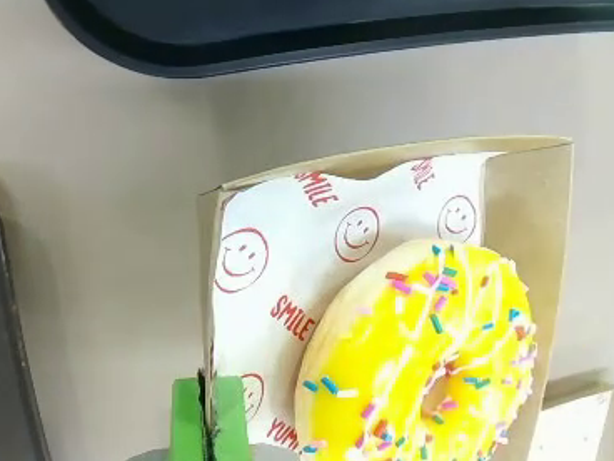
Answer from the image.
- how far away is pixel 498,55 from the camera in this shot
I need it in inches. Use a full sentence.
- Pixel 498,55 sits 14.4 inches from the camera.
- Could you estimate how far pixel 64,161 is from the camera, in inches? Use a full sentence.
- From the viewpoint of this photo, pixel 64,161 is 12.8 inches away.
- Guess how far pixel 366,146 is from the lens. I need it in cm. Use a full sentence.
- Along the camera's viewing axis, pixel 366,146 is 35.9 centimetres out.
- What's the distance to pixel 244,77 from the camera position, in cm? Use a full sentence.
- The range from the camera to pixel 244,77 is 33.8 centimetres.
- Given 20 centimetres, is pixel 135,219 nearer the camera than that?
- No
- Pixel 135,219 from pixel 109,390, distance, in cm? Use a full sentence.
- The estimated distance from pixel 109,390 to pixel 135,219 is 11.1 centimetres.
